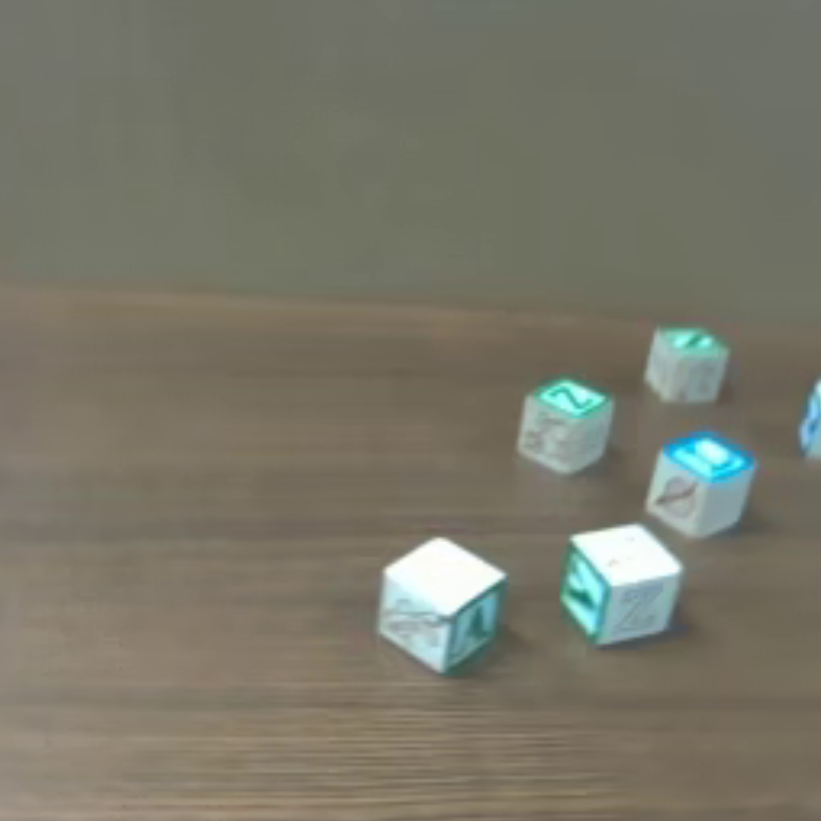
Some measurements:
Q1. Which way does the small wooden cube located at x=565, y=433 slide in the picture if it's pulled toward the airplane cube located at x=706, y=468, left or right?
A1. right

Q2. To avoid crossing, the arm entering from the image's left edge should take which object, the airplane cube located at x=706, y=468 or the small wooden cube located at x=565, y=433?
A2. the small wooden cube

